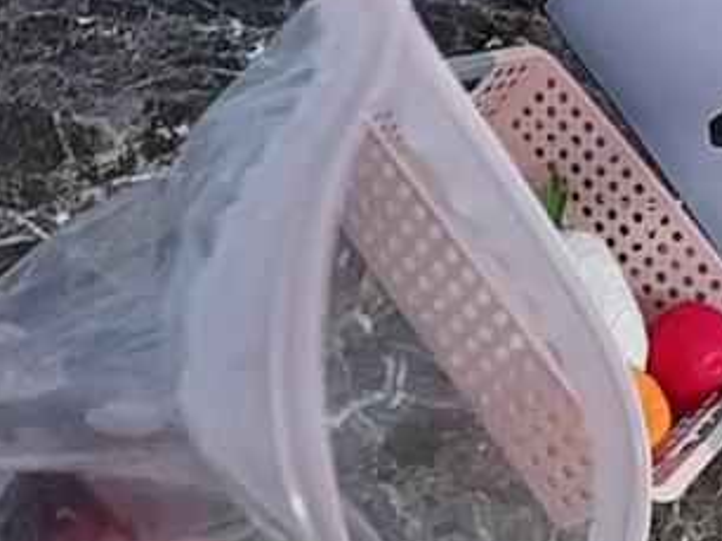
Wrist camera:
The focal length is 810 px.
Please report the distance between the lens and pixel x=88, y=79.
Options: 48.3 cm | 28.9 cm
48.3 cm
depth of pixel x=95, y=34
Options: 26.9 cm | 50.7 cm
50.7 cm
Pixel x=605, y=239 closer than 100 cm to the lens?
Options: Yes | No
Yes
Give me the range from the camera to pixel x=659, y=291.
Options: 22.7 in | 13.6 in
22.7 in
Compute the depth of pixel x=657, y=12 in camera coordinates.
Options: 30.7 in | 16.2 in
30.7 in
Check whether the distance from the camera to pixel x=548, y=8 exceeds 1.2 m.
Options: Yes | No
No
